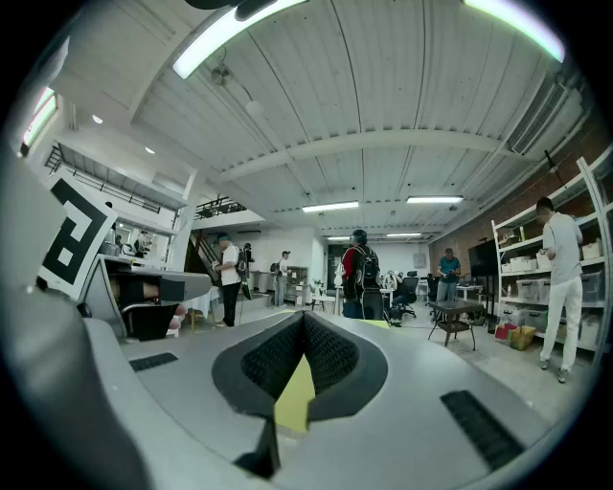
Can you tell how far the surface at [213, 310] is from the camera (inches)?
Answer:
About 77.5 in
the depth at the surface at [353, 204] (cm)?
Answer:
About 272.5 cm
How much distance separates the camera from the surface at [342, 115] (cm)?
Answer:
About 137.3 cm
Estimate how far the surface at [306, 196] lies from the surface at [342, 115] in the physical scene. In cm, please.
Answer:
About 204.6 cm
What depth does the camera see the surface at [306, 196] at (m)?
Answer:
About 3.319 m
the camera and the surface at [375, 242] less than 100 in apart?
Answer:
Nope
